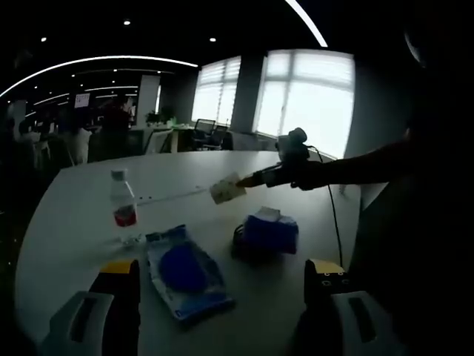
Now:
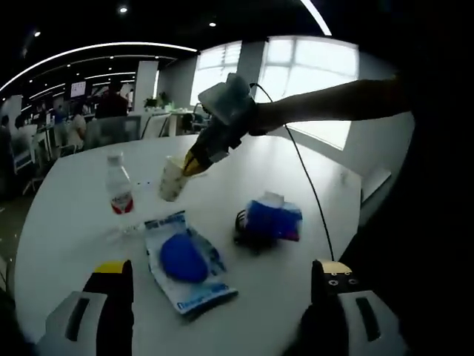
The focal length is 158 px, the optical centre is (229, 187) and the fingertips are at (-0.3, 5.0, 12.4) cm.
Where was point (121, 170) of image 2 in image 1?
[125, 185]
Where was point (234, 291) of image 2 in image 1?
[231, 301]
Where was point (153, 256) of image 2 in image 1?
[154, 267]
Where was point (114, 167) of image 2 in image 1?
[118, 182]
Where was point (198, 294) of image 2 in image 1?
[196, 303]
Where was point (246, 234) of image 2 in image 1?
[243, 247]
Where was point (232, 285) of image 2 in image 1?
[229, 294]
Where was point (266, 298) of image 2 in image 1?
[264, 307]
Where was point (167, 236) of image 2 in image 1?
[167, 248]
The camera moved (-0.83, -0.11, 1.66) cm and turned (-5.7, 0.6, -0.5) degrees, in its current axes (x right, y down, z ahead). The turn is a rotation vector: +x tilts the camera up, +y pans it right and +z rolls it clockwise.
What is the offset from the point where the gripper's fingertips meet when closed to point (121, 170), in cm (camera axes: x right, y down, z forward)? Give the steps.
Same point in image 1: (125, 185)
Lens distortion: too large to triangulate
Estimated depth ≈ 23.3 cm
Right of the camera ≈ -19.3 cm
Down from the camera ≈ -3.1 cm
From the fingertips = (right, down, depth) − fingertips = (-19.3, -3.1, 23.3) − (-0.3, 5.0, 12.4) = (-19.0, -8.1, 10.9) cm
Between the fingers? no
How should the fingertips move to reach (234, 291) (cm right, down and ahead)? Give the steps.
Same point in image 1: (231, 301)
Lens distortion: too large to triangulate
Estimated depth ≈ 22.1 cm
Right of the camera ≈ 0.8 cm
Down from the camera ≈ 17.3 cm
From the fingertips = (right, down, depth) − fingertips = (0.8, 17.3, 22.1) − (-0.3, 5.0, 12.4) = (1.1, 12.3, 9.7) cm
Between the fingers? no
